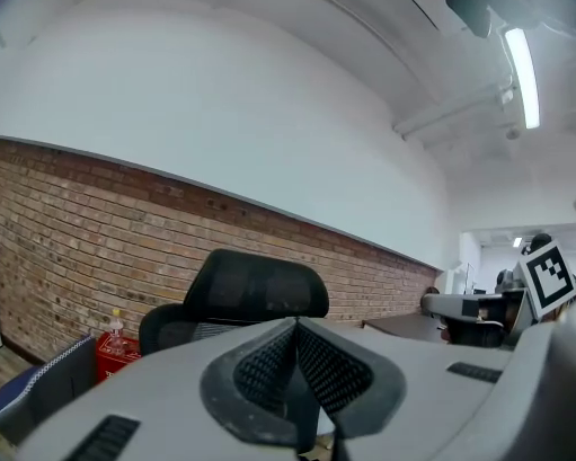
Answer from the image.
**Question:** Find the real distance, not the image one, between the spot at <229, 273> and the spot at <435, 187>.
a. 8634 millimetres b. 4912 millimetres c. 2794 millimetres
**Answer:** c. 2794 millimetres

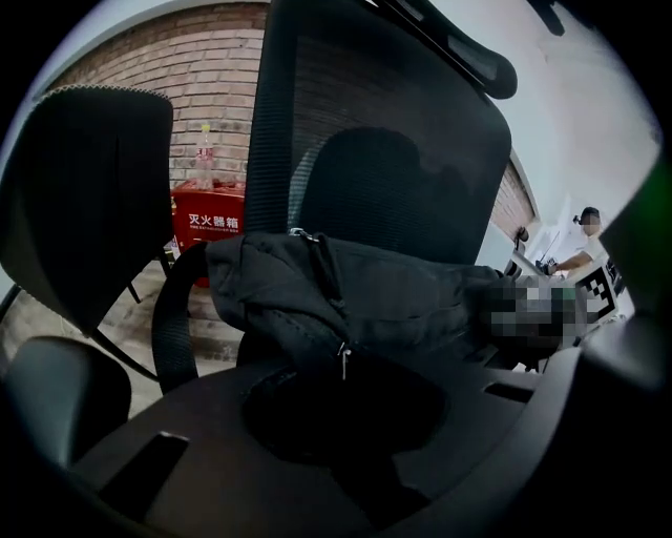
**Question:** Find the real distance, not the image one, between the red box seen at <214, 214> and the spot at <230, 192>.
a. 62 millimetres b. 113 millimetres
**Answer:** b. 113 millimetres

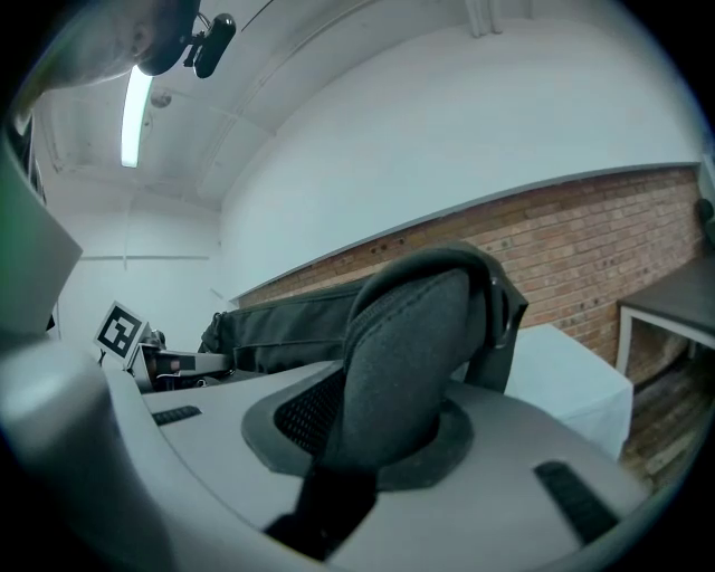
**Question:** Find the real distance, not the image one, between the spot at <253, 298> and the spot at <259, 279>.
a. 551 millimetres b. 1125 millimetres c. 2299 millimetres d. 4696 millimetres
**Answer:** a. 551 millimetres

